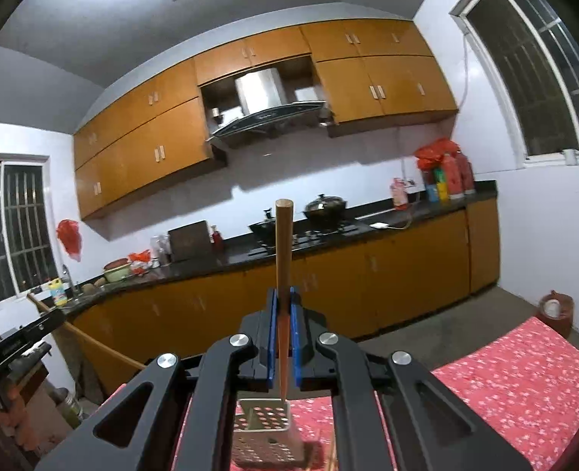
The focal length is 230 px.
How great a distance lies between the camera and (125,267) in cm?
182.8

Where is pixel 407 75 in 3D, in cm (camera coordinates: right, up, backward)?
(92.5, 123.2, -133.5)

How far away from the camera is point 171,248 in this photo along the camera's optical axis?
1.93 m

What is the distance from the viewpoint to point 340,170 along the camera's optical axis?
1831 mm

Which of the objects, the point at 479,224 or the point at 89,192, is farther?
the point at 89,192

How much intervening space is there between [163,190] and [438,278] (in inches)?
93.37

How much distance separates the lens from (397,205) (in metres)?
1.75

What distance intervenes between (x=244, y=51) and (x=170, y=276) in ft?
5.81

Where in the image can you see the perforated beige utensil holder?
[263,433]

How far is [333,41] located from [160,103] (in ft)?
4.76

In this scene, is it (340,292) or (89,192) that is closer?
(340,292)

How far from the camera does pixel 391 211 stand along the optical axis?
1751 millimetres

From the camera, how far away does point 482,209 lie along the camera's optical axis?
1.25 m

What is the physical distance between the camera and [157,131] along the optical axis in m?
1.50

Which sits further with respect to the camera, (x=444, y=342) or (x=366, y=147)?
(x=366, y=147)

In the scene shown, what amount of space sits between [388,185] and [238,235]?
1.34 meters

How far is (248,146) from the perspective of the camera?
1851mm

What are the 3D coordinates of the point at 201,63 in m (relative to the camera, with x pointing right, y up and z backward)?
(-0.693, 1.376, -1.402)

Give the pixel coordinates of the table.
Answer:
(512, 375)
